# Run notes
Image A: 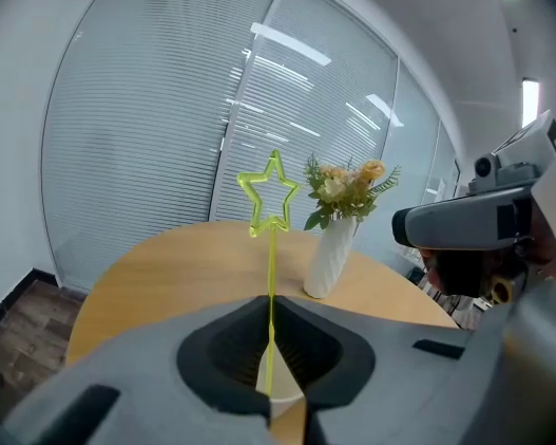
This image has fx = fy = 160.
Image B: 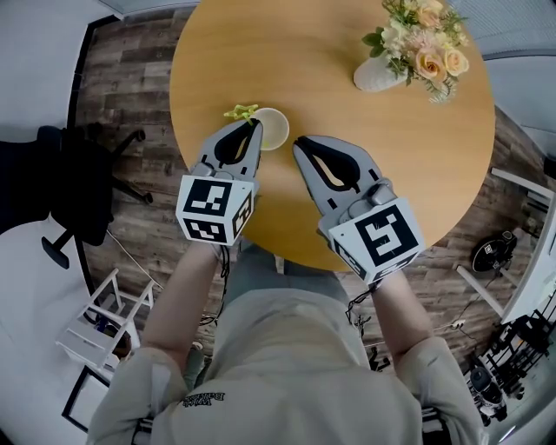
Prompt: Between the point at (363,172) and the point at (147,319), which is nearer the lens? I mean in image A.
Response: point at (147,319)

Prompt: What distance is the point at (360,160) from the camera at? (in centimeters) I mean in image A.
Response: 100.3

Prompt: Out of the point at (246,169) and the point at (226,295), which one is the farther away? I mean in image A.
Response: point at (246,169)

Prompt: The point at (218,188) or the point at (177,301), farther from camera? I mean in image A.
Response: point at (218,188)

